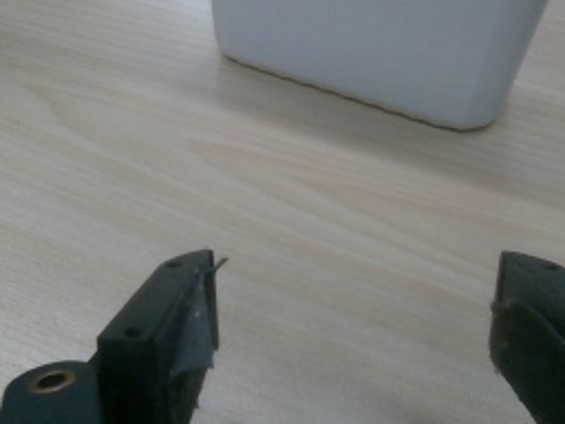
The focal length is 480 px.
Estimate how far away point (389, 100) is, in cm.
21.8
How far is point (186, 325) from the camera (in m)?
0.077
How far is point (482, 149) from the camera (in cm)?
20.6
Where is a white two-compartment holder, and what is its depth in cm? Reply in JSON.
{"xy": [416, 47], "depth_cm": 19.5}
